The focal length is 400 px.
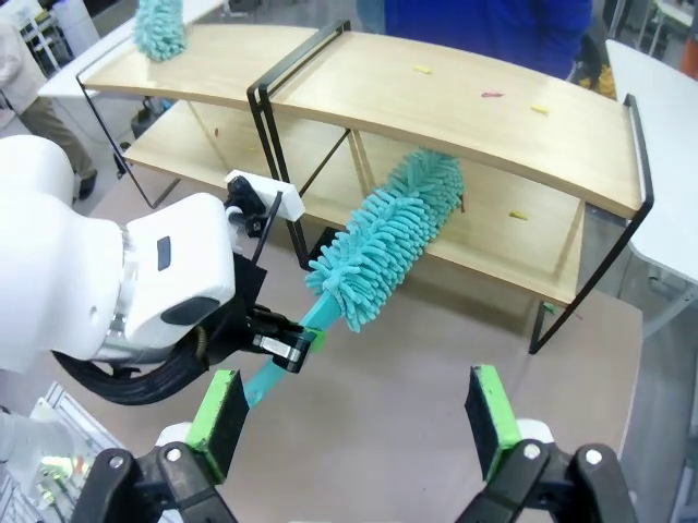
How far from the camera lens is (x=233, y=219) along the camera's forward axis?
271 millimetres

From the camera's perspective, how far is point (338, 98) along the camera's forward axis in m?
0.392

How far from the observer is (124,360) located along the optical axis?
210 millimetres

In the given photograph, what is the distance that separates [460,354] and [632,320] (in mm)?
338

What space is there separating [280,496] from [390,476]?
15.9cm

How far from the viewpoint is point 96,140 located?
2287 mm

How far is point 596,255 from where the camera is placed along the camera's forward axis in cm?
131.9

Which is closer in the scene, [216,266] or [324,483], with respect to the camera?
[216,266]

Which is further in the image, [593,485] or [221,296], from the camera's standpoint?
[221,296]

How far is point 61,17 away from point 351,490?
4024 mm

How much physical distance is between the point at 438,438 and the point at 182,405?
0.400 m

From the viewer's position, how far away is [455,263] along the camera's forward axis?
1.602ft

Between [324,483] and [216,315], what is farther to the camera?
[324,483]

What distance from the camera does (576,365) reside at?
554 mm

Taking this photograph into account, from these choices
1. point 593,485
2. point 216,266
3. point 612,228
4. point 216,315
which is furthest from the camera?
point 612,228

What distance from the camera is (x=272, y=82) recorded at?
1.298 feet

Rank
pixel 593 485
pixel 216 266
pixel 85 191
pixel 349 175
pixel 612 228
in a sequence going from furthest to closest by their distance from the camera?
1. pixel 85 191
2. pixel 612 228
3. pixel 349 175
4. pixel 216 266
5. pixel 593 485

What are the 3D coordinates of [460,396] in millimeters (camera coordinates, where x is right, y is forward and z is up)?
(165, 552, -188)

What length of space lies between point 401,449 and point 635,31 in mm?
3169

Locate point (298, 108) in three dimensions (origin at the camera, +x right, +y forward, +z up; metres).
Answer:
(-0.054, 0.392, 0.170)

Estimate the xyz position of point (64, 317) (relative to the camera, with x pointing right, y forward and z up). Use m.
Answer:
(-0.141, 0.159, -0.024)

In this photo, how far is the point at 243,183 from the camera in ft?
0.885

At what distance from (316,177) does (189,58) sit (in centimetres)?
27.1
